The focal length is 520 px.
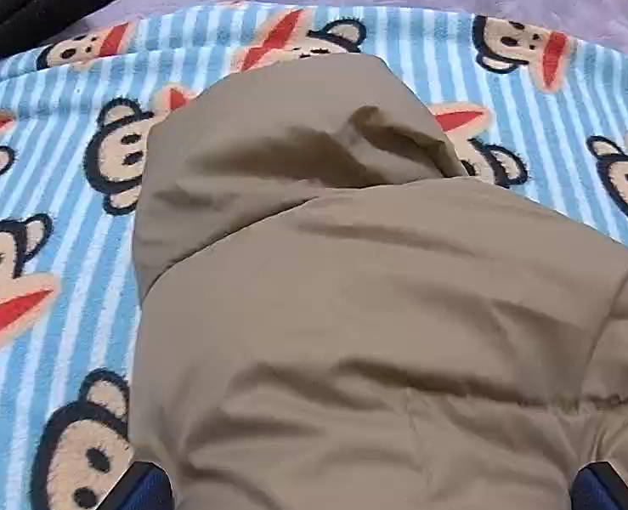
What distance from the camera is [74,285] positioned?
21.8 centimetres

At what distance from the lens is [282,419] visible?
104mm

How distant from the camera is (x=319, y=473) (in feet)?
0.320

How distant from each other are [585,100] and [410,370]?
281 millimetres

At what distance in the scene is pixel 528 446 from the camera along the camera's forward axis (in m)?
0.103

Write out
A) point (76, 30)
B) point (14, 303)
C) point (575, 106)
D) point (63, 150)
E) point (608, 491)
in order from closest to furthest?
point (608, 491) → point (14, 303) → point (63, 150) → point (575, 106) → point (76, 30)

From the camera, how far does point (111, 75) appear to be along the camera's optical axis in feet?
0.965

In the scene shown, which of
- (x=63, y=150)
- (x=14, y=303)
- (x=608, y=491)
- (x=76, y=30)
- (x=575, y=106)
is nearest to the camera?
(x=608, y=491)

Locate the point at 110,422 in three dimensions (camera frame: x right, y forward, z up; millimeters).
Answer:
(-81, 186, -63)

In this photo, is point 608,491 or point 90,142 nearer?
point 608,491

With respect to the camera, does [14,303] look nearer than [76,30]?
Yes

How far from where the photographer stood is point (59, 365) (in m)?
0.197

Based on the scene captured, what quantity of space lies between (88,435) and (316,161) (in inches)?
5.26

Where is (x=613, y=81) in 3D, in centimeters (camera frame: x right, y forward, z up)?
(20.5, 31.3, 13.0)

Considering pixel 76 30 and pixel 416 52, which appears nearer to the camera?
pixel 416 52

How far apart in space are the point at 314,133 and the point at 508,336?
0.081 m

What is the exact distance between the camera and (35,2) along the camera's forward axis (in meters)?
0.318

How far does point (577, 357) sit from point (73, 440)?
17.9 cm

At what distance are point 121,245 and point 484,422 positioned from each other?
18.5 centimetres

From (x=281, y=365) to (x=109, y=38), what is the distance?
0.295 m

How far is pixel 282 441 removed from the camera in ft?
0.337

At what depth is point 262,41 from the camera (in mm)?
316

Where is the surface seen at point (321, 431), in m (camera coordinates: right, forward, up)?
(0.001, 0.103, -0.036)
